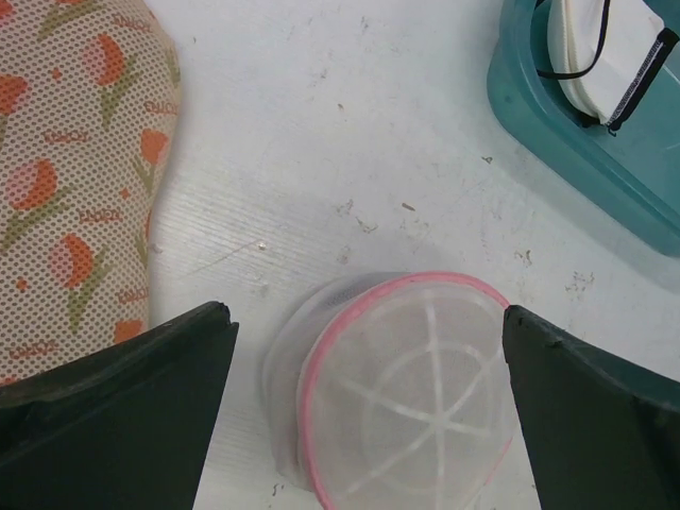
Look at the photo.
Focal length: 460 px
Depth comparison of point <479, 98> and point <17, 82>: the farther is point <479, 98>.
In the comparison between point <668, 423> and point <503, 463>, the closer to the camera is point <668, 423>.
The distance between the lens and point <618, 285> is 43.9 cm.
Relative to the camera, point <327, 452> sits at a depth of 25.3 cm.
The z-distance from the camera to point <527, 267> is 40.9 cm.
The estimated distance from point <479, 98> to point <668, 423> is 39.5 cm.
